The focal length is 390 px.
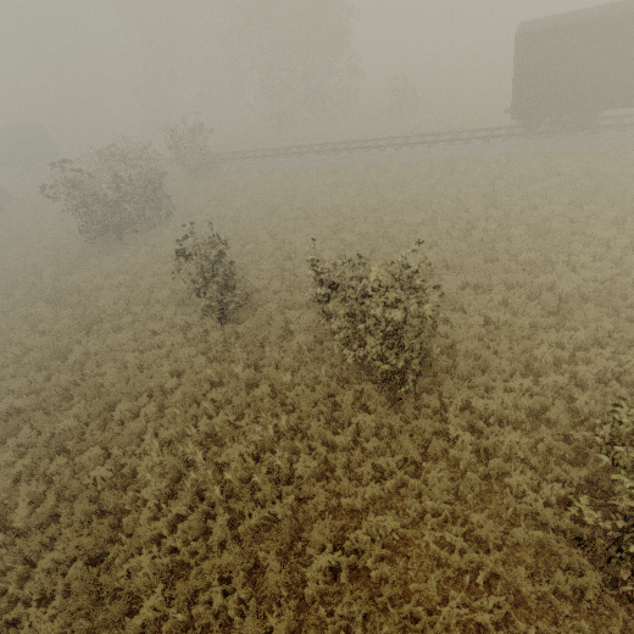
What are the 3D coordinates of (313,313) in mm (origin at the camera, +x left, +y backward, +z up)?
(48, -12779, 86)

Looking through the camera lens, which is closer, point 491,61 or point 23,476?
point 23,476

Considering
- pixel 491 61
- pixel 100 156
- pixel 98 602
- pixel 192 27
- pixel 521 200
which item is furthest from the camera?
pixel 192 27

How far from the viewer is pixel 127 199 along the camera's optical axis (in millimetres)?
22068

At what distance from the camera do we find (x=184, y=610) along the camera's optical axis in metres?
7.08

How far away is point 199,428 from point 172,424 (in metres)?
0.84

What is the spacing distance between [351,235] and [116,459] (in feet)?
37.6

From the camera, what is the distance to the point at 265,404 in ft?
33.1

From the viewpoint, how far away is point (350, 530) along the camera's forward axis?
751 centimetres

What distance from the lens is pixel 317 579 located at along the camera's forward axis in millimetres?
6963

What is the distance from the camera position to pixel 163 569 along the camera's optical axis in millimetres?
7855

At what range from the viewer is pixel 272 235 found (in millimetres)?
19436

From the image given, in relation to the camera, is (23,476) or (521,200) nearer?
(23,476)

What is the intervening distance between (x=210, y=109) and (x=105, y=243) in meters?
30.3

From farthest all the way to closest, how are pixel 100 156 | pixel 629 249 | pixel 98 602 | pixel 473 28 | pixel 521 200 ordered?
pixel 473 28, pixel 100 156, pixel 521 200, pixel 629 249, pixel 98 602

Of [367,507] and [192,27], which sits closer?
[367,507]
